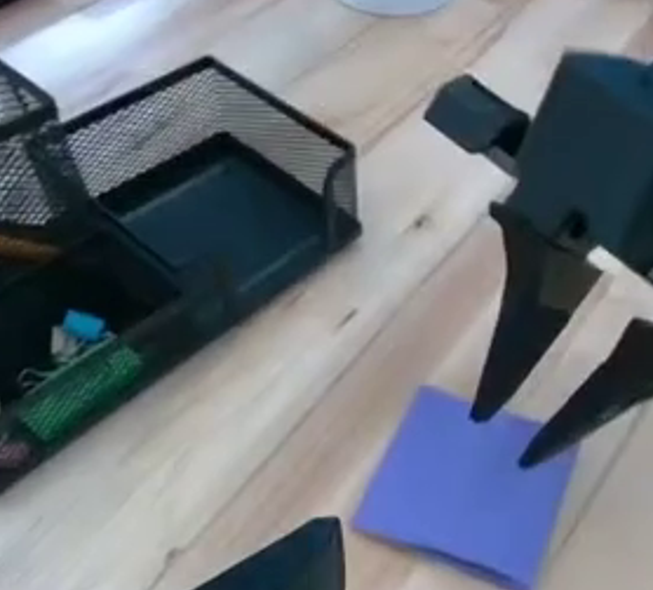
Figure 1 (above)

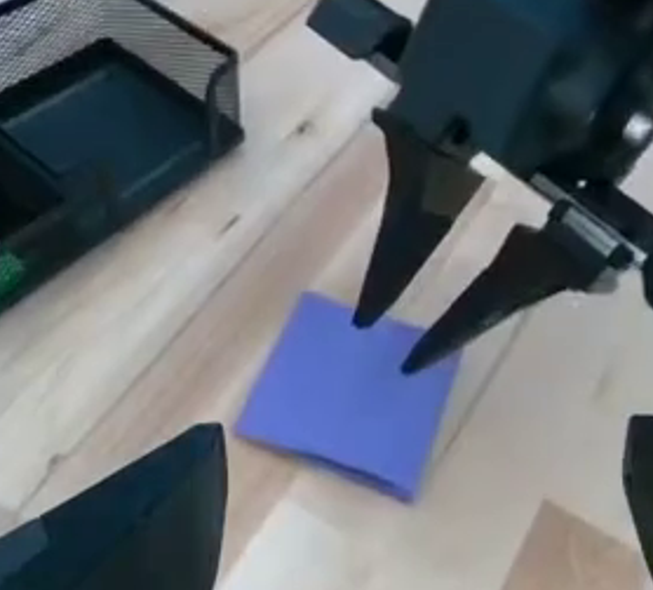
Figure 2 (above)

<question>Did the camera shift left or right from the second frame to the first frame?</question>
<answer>left</answer>
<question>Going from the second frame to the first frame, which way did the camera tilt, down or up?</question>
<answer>up</answer>
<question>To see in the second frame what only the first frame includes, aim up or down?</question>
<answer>up</answer>
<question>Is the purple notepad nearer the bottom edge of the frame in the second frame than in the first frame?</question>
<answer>no</answer>
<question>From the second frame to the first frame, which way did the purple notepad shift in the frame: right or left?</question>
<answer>right</answer>
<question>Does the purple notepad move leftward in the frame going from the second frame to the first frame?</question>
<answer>no</answer>
